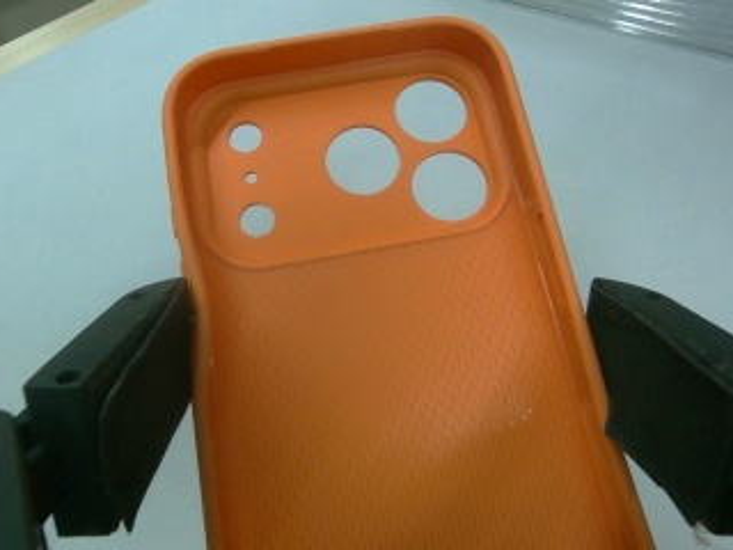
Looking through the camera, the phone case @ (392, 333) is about 9.5 centimetres away.
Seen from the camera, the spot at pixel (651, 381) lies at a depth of 7.4 centimetres.
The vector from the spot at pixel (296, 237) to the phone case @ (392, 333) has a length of 2.7 centimetres.
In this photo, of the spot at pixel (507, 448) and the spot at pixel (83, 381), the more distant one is the spot at pixel (507, 448).
